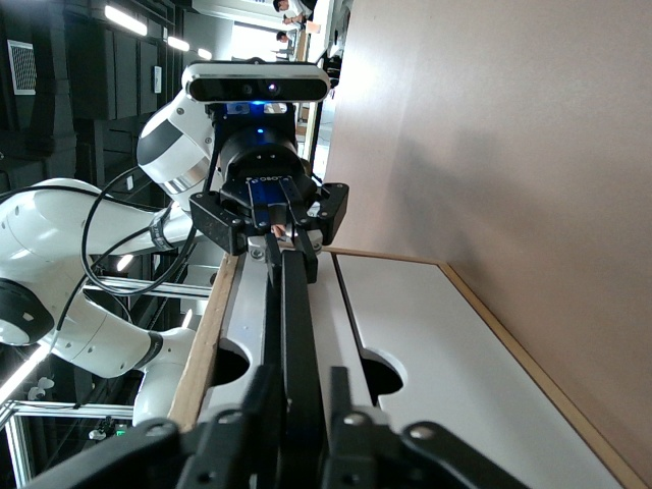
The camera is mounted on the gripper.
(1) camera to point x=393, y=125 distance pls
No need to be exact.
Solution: Approximately 61cm.
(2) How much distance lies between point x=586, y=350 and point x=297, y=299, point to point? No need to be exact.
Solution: Approximately 16cm.
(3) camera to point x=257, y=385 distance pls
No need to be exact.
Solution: Approximately 14cm.
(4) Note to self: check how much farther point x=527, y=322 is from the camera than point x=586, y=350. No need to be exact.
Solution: Approximately 5cm.
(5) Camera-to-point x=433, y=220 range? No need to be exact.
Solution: Approximately 43cm.
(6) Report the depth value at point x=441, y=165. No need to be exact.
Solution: Approximately 42cm.
